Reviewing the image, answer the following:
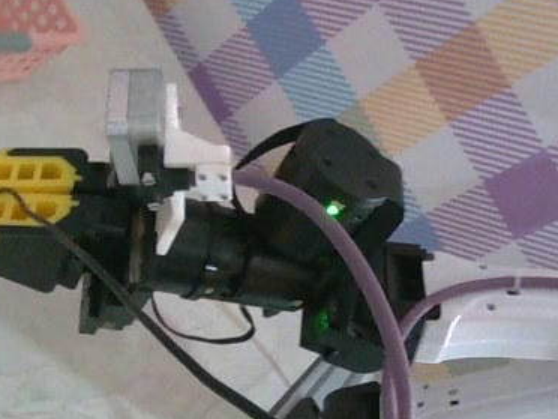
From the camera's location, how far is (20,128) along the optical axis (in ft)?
1.844

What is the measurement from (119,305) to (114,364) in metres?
0.231

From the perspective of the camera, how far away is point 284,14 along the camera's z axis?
2.680 feet

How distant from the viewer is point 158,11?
0.903m

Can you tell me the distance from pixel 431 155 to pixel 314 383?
330mm

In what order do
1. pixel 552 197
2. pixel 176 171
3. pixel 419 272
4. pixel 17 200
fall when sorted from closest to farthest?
pixel 176 171 → pixel 17 200 → pixel 419 272 → pixel 552 197

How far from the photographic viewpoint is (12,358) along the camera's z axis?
0.448 metres

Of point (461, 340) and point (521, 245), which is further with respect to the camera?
point (521, 245)

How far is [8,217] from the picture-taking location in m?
0.293

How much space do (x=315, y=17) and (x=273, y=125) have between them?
158 mm

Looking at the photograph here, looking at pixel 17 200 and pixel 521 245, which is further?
pixel 521 245

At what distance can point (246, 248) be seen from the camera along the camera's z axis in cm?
34.2

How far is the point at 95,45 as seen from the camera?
2.299 feet

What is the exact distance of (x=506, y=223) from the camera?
74.2 cm

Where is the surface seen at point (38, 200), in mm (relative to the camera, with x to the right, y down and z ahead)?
(-116, -4, 298)

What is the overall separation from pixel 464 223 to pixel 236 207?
0.492 m

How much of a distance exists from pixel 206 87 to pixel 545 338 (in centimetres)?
65.3

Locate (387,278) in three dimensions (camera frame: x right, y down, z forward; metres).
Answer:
(0.069, 0.044, 0.368)

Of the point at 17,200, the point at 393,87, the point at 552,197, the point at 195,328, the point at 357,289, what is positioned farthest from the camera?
the point at 393,87

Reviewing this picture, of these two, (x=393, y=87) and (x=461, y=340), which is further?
(x=393, y=87)

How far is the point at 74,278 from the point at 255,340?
366 mm

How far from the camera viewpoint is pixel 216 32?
34.23 inches

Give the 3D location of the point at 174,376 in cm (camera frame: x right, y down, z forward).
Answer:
(-9.7, 15.6, 55.0)
